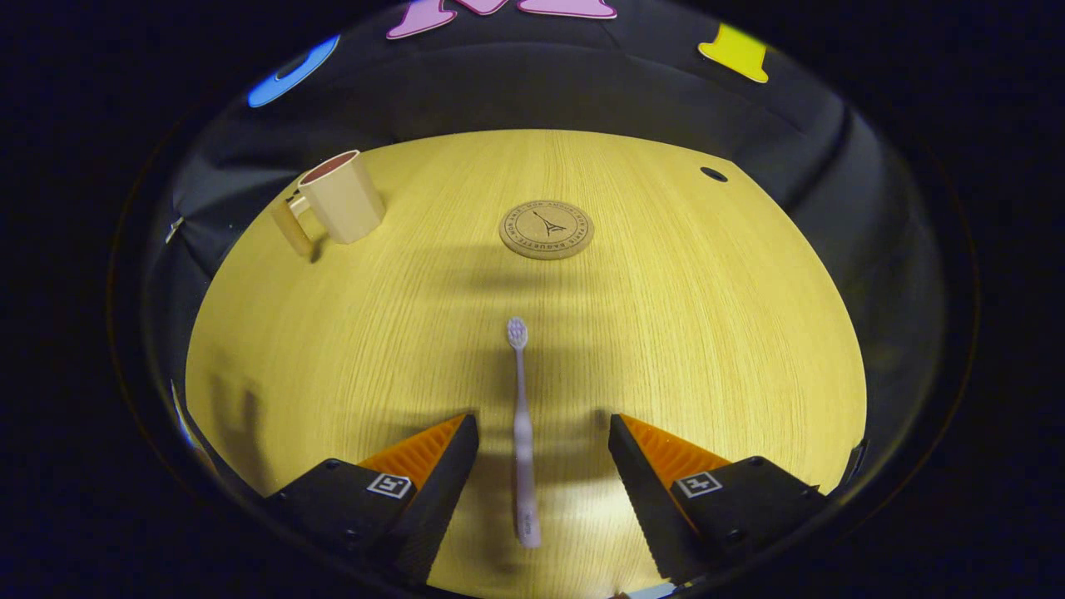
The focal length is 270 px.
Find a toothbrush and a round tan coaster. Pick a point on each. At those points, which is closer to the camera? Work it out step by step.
Toothbrush: at (516, 327), depth ≈ 18.9 cm
Round tan coaster: at (545, 230), depth ≈ 24.6 cm
Comparison: 18.9 < 24.6
Closer: toothbrush
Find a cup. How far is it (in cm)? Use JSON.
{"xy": [338, 190], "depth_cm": 18.6}
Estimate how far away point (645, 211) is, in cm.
26.9
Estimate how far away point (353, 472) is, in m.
0.064
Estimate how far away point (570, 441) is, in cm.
14.8
